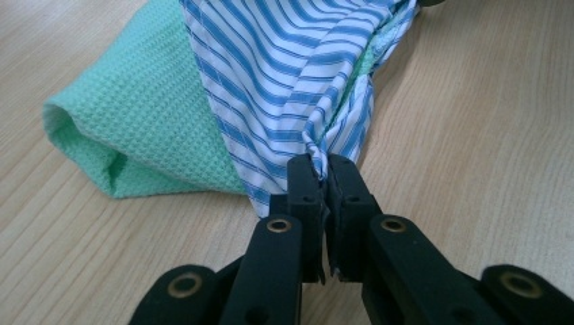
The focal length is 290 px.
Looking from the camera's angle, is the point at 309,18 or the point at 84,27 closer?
the point at 309,18

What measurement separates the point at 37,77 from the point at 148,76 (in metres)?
0.10

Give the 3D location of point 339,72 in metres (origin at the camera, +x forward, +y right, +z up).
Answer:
(0.107, 0.019, 0.033)

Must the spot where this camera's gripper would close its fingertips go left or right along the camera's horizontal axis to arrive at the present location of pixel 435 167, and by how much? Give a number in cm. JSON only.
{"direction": "right", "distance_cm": 5.2}

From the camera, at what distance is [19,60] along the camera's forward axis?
171 millimetres

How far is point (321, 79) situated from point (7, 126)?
0.534 ft

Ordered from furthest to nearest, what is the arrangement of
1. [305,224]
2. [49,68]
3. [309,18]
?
[49,68], [309,18], [305,224]

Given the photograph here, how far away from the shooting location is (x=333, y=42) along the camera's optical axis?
118mm

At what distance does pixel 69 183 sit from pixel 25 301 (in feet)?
0.16

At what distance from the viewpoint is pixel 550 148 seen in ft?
0.39

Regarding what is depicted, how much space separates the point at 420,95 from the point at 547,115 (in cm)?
5.3

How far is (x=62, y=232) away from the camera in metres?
0.12

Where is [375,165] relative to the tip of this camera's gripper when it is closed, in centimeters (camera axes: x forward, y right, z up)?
(1.0, 2.8, 0.6)

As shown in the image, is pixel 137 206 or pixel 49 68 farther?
pixel 49 68

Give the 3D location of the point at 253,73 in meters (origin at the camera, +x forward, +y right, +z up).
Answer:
(0.115, -0.013, 0.035)

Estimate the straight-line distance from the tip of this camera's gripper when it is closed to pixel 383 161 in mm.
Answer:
34

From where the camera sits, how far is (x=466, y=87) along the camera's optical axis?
0.14 meters

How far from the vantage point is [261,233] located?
0.07m

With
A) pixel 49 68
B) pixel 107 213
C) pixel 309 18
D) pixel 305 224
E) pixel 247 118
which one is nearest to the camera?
pixel 305 224

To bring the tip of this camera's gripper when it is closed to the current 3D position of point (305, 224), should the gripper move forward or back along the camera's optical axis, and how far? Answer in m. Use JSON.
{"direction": "back", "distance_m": 0.040}

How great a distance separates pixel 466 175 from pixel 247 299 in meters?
0.11

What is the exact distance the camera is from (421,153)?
0.407 ft

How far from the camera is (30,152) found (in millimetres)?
143

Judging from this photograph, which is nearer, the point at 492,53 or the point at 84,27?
the point at 492,53

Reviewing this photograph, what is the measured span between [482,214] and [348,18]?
0.10 m

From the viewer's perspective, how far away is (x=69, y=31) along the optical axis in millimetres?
178

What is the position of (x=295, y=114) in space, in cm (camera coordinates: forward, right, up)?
(11.1, 0.3, 1.8)
